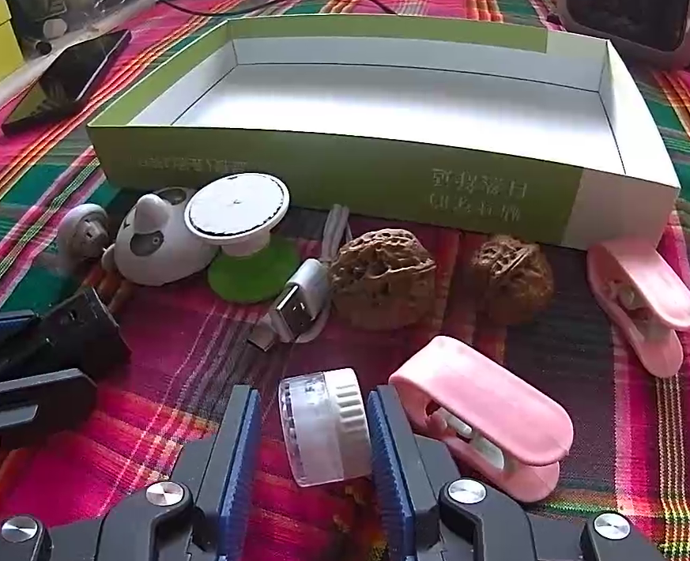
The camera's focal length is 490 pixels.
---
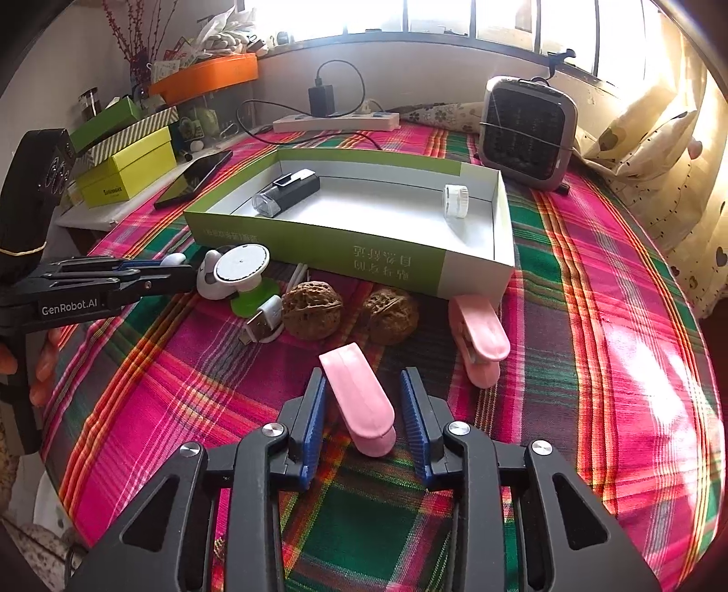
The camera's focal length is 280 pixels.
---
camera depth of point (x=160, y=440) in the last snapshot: 10.6 cm
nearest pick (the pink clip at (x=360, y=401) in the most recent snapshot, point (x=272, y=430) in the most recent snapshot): point (x=272, y=430) in the most recent snapshot
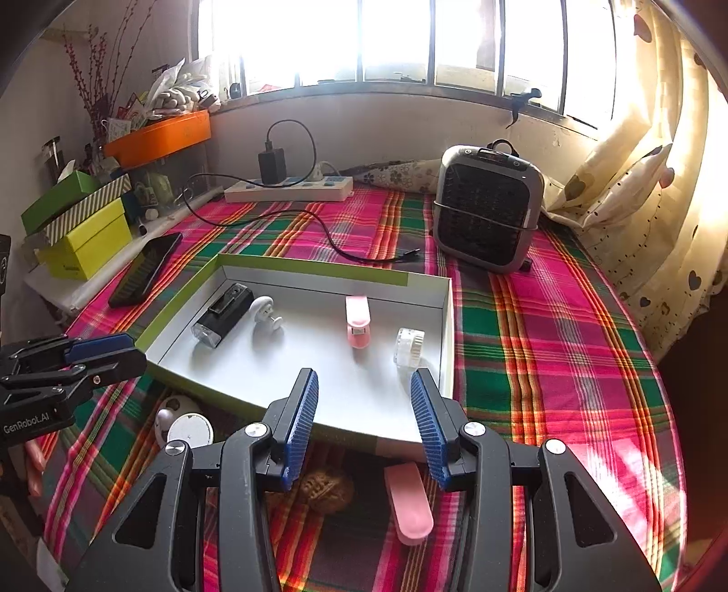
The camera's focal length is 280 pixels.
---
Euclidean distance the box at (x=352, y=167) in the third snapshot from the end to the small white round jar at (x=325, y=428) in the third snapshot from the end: 9.7 cm
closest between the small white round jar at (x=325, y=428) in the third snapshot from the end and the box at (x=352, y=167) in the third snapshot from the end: the small white round jar
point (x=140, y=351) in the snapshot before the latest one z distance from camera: 14.3 cm
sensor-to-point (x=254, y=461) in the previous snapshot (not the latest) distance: 6.3 cm
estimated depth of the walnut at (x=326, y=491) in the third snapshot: 12.2 cm
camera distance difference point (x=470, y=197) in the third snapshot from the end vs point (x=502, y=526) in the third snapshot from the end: 9.3 cm
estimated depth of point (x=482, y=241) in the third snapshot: 28.1 cm
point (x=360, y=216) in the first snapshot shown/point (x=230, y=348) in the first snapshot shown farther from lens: point (x=360, y=216) in the first snapshot shown
